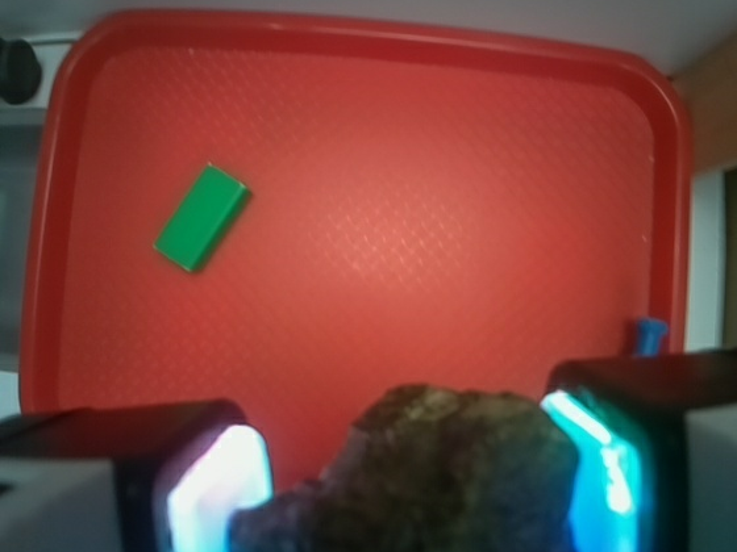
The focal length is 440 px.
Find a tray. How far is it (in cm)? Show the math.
Position in the image: (395, 46)
Endpoints: (32, 232), (686, 283)
Size in pixels = √((686 - 32)² + (283 - 232)²) = 656 px
Physical size ≈ 41.1 cm
Depth = focal length · physical size / size in pixels = 440 · 41.1 / 656 = 27.6 cm
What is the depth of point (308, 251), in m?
0.272
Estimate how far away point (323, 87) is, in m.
0.276
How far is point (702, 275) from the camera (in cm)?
28.4
